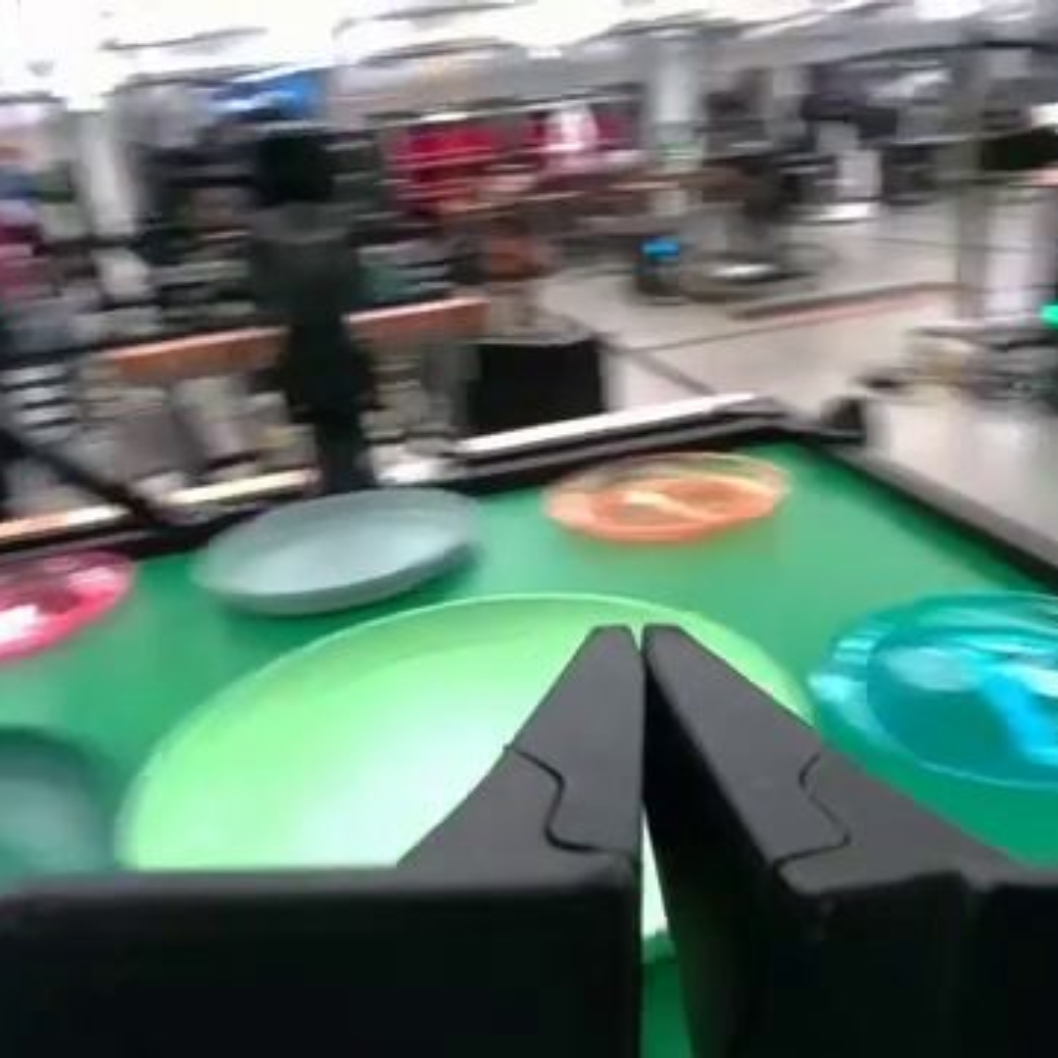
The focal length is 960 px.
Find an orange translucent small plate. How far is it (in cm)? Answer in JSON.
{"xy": [659, 498], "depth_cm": 71.3}
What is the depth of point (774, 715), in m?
0.082
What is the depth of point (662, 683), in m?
0.089
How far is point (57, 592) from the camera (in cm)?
66.8
